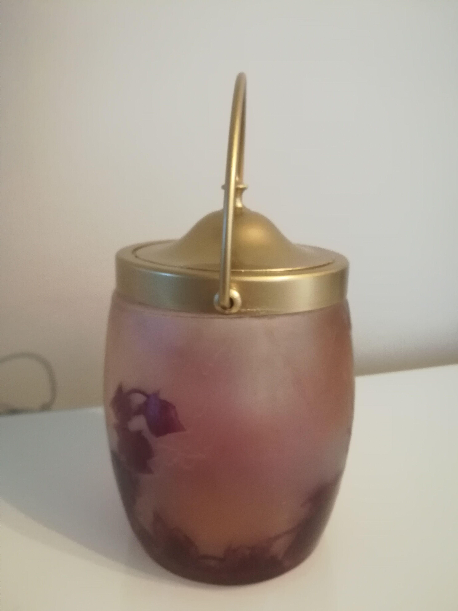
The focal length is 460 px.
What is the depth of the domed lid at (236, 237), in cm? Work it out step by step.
Endpoints: (242, 72), (242, 314)
True size ~ 11.4 cm
Apparent size = 314 - 72 = 242 px
Distance from the camera = focal length * true size / apparent size = 460 * 11.4 / 242 = 21.7 cm
